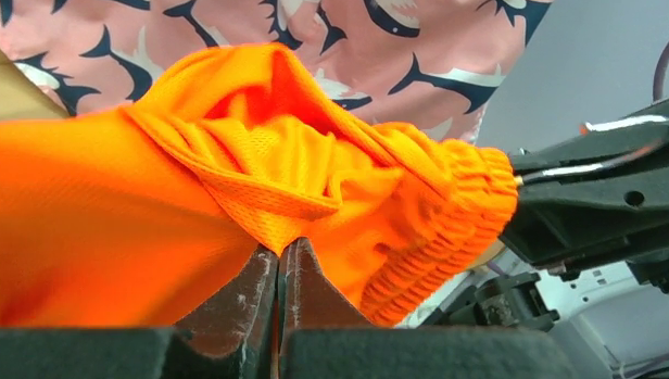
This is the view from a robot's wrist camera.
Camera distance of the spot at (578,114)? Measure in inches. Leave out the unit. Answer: 30.2
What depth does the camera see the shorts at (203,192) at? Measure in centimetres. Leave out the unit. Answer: 13.7
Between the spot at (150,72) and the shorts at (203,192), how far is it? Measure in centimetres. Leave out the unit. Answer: 45.0
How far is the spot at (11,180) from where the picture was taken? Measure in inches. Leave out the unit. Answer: 5.0
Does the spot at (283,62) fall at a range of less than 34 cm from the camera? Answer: yes
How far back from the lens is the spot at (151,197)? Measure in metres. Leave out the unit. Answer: 0.134
